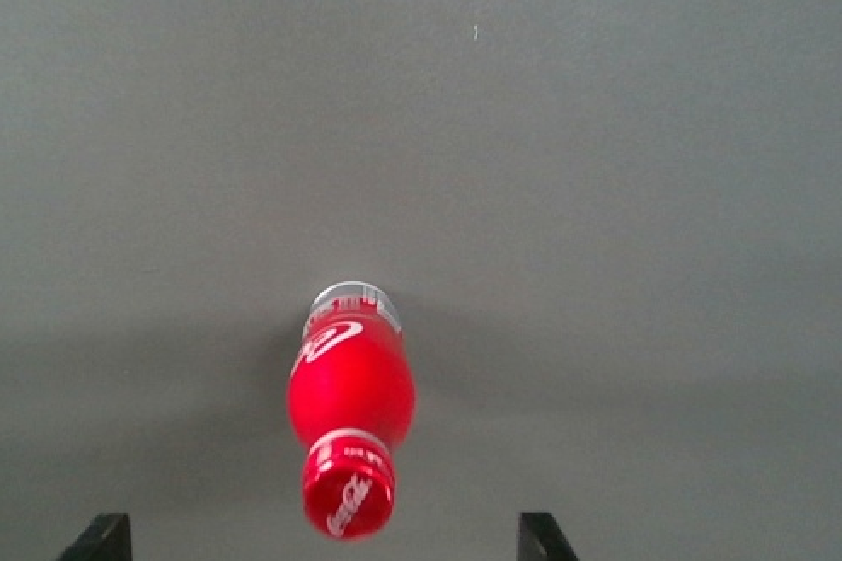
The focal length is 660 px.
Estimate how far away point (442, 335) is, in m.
0.358
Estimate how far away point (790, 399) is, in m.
0.366
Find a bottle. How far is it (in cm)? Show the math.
Pixel: (353, 387)
Edge pixels: (288, 410), (413, 410)
Apparent size = 413 − 288 = 125 px
True size ≈ 4.4 cm
Depth = focal length × true size / apparent size = 660 × 4.4 / 125 = 23.2 cm
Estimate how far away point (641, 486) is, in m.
0.378
